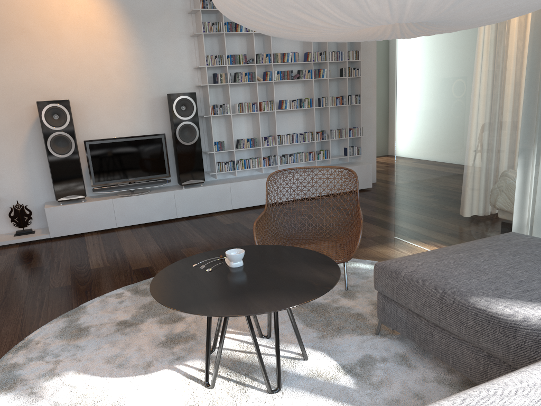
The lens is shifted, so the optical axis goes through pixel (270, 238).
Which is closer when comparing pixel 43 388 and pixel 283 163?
pixel 43 388

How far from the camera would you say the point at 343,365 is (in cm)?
217

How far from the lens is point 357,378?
2067 millimetres

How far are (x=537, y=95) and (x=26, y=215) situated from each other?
4508 mm

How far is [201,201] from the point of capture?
520 cm

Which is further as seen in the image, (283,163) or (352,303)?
(283,163)

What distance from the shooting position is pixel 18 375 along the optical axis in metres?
2.28

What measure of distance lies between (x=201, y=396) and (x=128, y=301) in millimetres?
1249

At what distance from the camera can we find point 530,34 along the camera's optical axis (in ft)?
8.49

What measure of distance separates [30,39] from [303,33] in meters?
3.79

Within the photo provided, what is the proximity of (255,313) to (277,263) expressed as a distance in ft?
1.77

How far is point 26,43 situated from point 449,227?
13.9ft

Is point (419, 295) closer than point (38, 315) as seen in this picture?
Yes

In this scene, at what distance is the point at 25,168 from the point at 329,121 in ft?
11.3

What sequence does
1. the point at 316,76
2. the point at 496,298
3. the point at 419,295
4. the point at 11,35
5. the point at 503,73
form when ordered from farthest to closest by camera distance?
the point at 316,76
the point at 11,35
the point at 503,73
the point at 419,295
the point at 496,298

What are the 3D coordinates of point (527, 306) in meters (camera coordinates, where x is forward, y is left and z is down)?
(1.70, -0.94, 0.25)

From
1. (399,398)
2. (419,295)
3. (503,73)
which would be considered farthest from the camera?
(503,73)

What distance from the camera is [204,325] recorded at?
2653 millimetres

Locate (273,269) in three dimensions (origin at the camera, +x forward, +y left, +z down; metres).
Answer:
(2.13, -0.01, 0.14)

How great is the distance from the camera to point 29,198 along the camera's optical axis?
483 cm

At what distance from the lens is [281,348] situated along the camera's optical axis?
235 centimetres

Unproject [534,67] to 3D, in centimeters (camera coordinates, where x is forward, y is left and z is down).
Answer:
(260, -147, -95)

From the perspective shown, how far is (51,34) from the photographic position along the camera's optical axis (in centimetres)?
456
